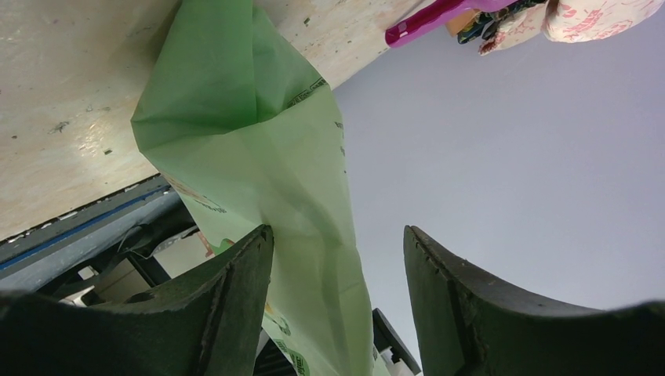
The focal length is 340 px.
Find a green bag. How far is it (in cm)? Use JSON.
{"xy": [259, 157], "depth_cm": 13.7}
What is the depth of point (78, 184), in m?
0.228
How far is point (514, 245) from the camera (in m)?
0.792
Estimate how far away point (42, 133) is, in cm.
13.8
